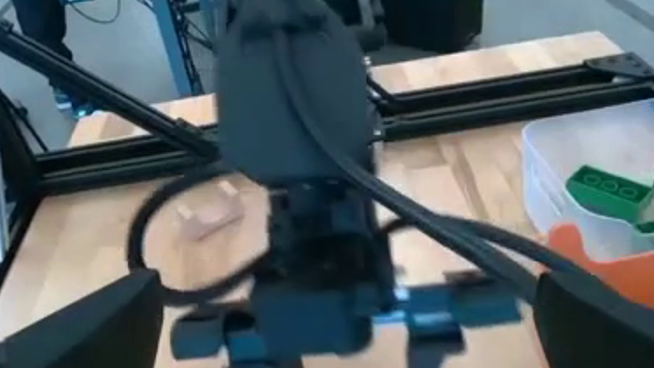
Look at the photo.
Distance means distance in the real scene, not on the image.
The distance of the spot at pixel column 85, row 48 from the spot at pixel column 100, row 304 is about 299 cm.
The distance of the spot at pixel column 30, row 365 from the spot at pixel column 579, row 88 is about 70 cm.
The distance of the spot at pixel column 37, row 55 from the spot at pixel column 297, row 232 is about 44 cm.
From the viewpoint of this photo, the spot at pixel column 579, row 88 is 67 cm away.
From where the picture was taken, the spot at pixel column 37, row 55 is about 55 cm away.
The estimated depth of the spot at pixel column 30, row 365 from the camera is 7 cm.
The camera sees the spot at pixel column 85, row 48 at a depth of 275 cm.
The range from the camera to the spot at pixel column 297, row 232 is 24 cm.
